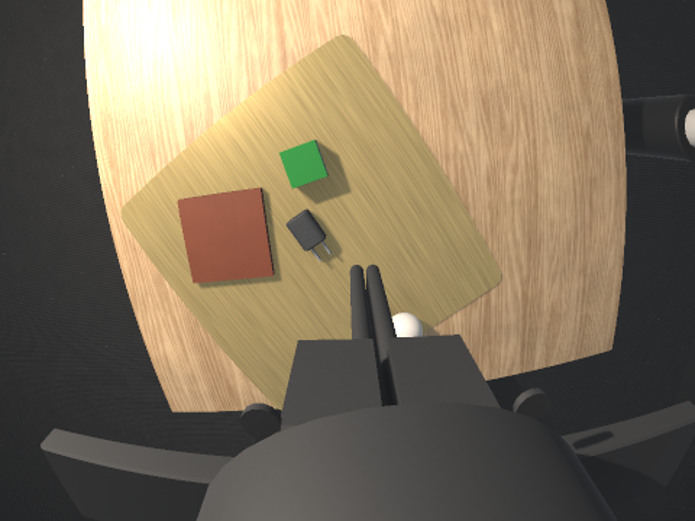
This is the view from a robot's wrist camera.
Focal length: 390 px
camera-to-charger at (x=307, y=232) distance	0.37 m
distance camera to the tile at (x=226, y=236)	0.38 m
the block at (x=304, y=164) observed depth	0.35 m
farther from viewpoint the surface at (x=177, y=378) vs the ball at (x=407, y=326)	The surface at (x=177, y=378)
3D dist the ball at (x=407, y=326) to the tile at (x=226, y=236)	0.21 m
depth of the surface at (x=500, y=310)	0.42 m
depth of the surface at (x=617, y=159)	0.37 m
